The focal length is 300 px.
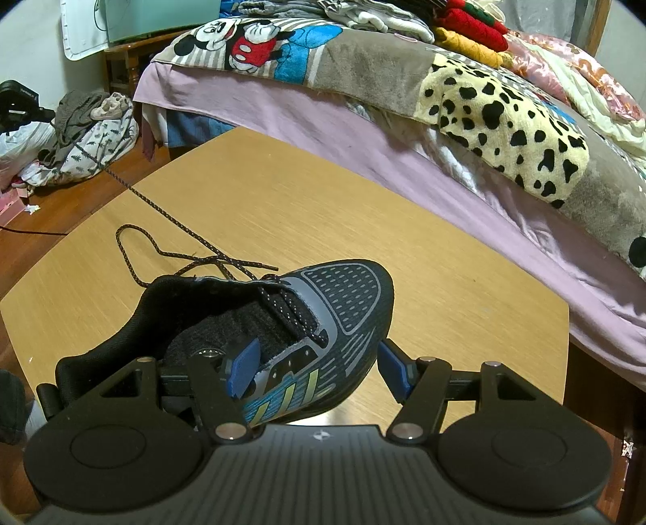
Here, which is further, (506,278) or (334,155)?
(334,155)

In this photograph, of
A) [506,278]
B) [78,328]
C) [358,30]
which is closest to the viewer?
[78,328]

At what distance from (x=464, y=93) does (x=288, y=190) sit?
0.302 m

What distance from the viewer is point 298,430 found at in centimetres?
5.6

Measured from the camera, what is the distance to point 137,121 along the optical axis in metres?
0.960

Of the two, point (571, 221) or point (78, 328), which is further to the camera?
point (571, 221)

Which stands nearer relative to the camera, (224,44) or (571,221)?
(571,221)

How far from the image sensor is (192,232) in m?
0.326

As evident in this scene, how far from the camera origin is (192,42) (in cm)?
46.7

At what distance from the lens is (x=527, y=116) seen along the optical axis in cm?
32.4

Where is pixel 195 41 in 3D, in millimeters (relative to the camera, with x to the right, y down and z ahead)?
(-265, -501, 466)

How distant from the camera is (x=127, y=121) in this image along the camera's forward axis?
0.913m

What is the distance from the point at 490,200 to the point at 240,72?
0.514 meters

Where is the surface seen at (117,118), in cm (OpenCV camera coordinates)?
(-79.1, -61.2, 87.2)

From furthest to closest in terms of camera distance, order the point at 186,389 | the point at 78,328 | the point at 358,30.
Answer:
1. the point at 358,30
2. the point at 78,328
3. the point at 186,389

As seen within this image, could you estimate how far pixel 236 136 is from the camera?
468 mm

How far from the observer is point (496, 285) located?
0.342 metres

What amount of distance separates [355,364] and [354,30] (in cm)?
55.1

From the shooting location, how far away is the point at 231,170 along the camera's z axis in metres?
0.406

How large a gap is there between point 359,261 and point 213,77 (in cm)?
53.4

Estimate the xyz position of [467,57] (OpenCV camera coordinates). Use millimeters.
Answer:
(351, -506, 505)

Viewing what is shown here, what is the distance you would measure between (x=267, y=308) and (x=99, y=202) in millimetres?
932

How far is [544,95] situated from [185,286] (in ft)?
3.186
